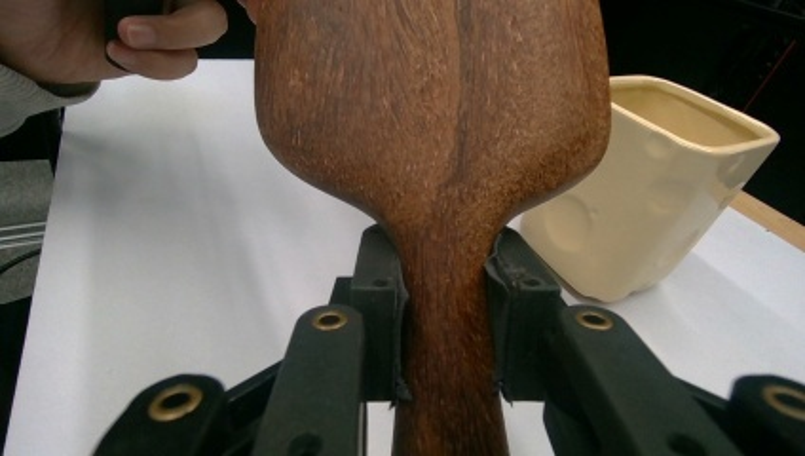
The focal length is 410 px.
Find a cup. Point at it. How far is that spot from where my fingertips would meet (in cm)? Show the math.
Where the fingertips would meet: pixel (434, 259), depth ≈ 11.2 cm
Cup: pixel (619, 228), depth ≈ 21.1 cm
Forward = object depth - fingertip depth = 21.1 - 11.2 = 9.9 cm
Right of the fingertips ≈ 10.4 cm
Down from the fingertips ≈ -0.8 cm
Distance = sqrt(forward^2 + right^2 + down^2) = sqrt(9.9^2 + 10.4^2 + (-0.8)^2) = 14.4 cm
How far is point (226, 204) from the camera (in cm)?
27.0
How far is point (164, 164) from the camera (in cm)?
29.0
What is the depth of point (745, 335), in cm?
25.0
